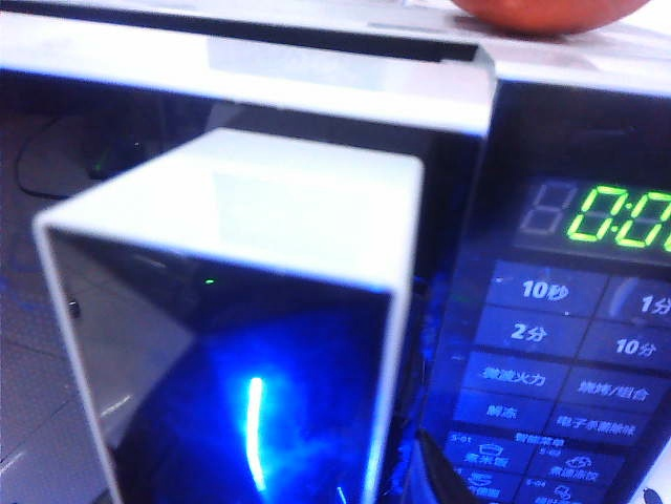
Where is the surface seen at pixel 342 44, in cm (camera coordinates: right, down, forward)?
(0.0, -5.6, 13.0)

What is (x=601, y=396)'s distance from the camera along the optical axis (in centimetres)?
13.8

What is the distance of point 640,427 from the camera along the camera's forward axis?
0.14 meters

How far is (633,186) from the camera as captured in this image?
109mm

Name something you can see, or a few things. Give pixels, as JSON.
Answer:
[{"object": "button panel", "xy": [556, 347]}, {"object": "orange", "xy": [545, 12]}]

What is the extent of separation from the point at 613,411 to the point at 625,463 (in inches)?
0.92

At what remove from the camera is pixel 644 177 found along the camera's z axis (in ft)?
0.35

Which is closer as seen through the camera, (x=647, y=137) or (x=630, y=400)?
(x=647, y=137)

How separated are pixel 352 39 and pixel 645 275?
0.316 ft

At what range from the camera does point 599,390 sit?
0.449 ft

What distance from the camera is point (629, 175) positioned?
0.11m

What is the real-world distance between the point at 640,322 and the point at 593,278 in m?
0.02

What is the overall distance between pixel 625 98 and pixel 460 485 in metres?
0.08

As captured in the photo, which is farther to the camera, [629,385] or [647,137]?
[629,385]

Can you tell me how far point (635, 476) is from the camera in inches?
5.91

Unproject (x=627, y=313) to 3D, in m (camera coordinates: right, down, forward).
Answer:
(0.074, 0.016, 0.124)

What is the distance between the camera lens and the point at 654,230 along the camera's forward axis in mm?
113

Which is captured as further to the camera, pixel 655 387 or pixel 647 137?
pixel 655 387
